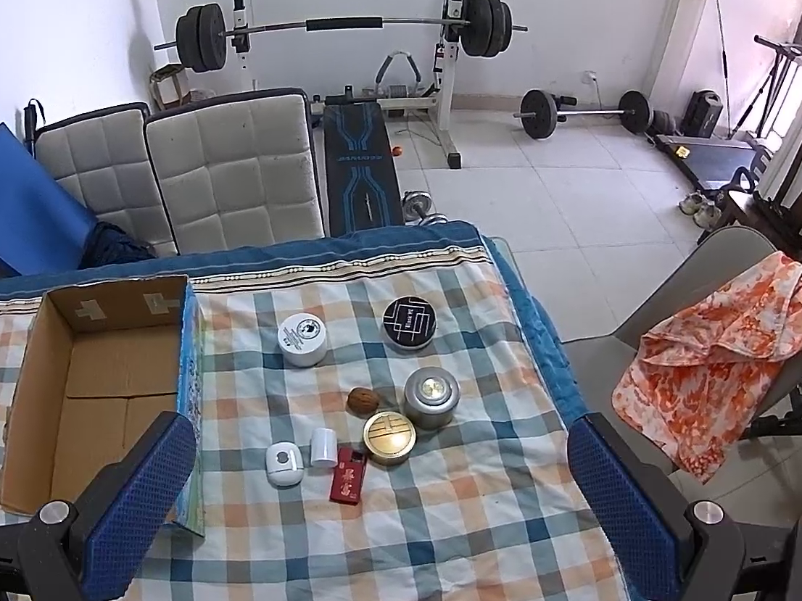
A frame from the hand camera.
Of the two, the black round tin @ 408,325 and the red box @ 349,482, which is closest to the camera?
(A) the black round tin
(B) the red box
B
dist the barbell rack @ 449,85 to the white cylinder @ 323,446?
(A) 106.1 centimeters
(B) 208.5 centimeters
B
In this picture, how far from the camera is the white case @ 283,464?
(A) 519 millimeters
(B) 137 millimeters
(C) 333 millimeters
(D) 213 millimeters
A
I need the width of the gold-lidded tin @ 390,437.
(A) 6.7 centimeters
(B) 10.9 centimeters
A
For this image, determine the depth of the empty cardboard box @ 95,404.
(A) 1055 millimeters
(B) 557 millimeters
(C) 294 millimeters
B
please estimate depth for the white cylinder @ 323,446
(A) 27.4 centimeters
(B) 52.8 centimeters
B
